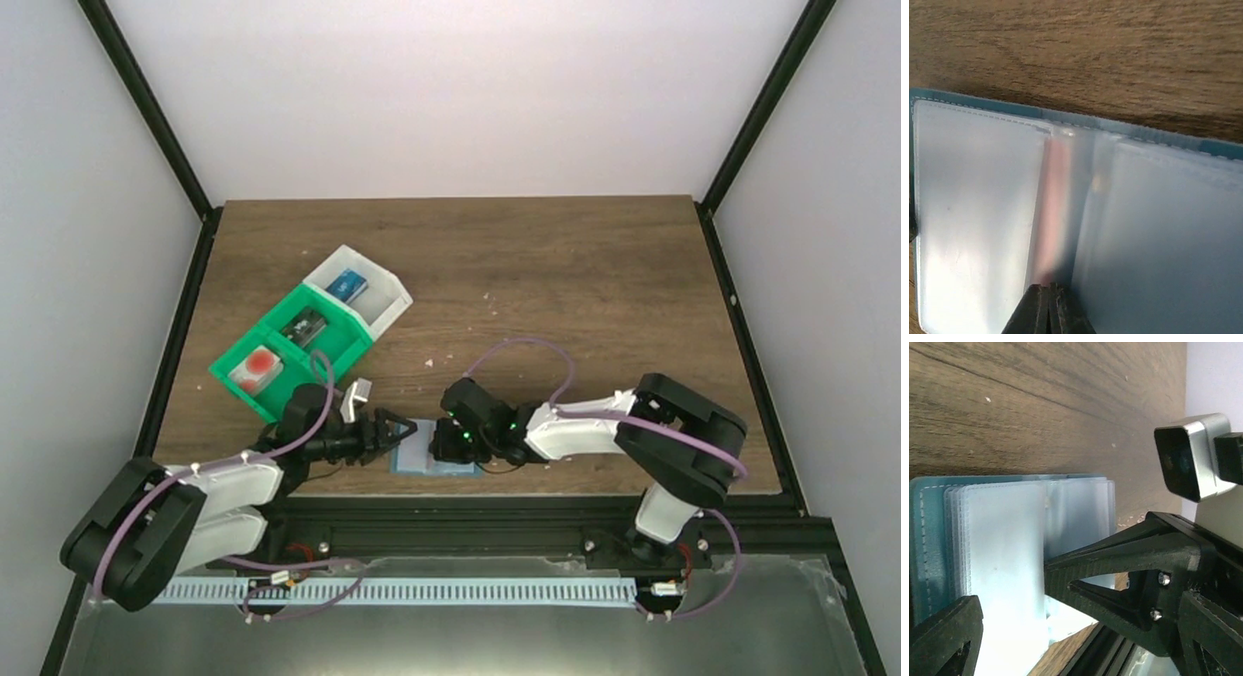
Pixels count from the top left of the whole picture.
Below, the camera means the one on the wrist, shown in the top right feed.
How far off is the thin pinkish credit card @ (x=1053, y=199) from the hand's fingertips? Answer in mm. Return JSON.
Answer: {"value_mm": 32}
